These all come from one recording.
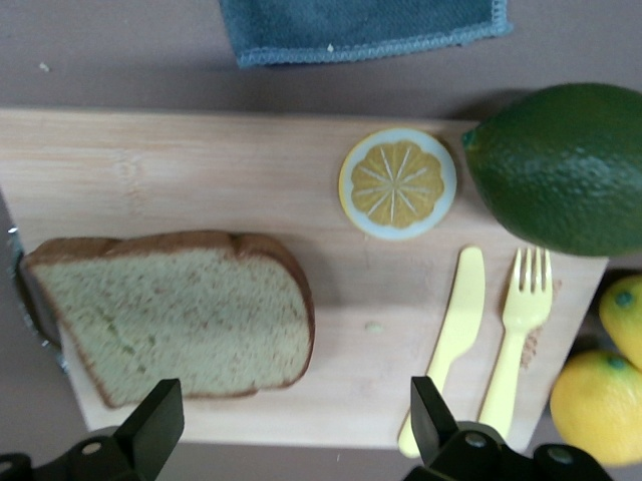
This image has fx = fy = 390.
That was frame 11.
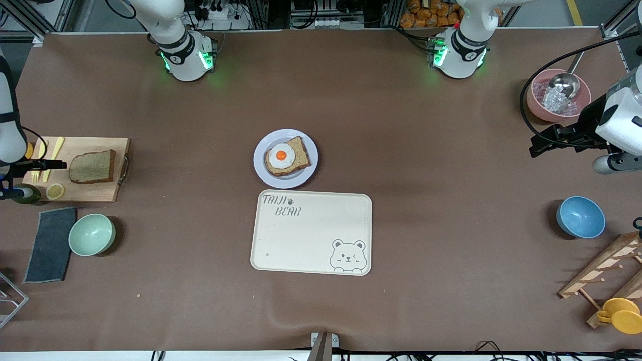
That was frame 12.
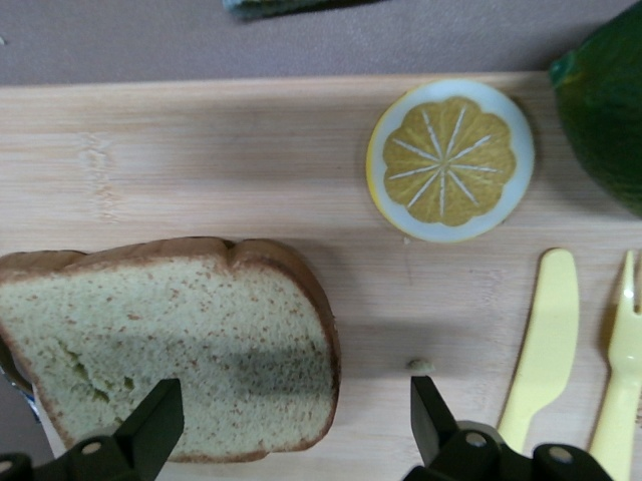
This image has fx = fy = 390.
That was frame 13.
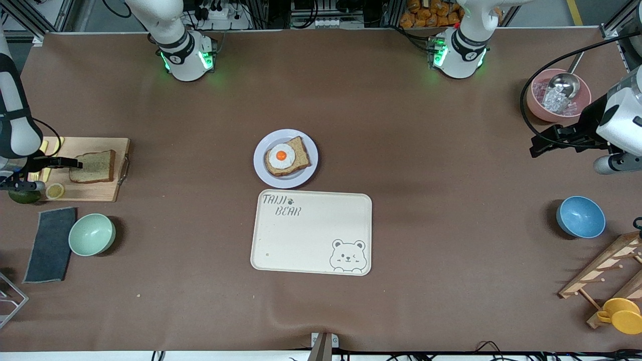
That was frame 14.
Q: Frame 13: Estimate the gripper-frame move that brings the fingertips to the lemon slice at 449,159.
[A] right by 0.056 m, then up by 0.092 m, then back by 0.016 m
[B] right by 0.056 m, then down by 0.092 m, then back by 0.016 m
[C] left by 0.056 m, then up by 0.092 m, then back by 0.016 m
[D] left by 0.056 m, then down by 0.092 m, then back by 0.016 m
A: A
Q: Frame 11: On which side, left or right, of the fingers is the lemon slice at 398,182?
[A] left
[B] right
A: B
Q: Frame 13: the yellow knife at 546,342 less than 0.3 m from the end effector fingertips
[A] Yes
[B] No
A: A
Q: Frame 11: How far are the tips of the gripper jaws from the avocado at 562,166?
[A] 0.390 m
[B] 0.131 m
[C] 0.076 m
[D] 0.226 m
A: B
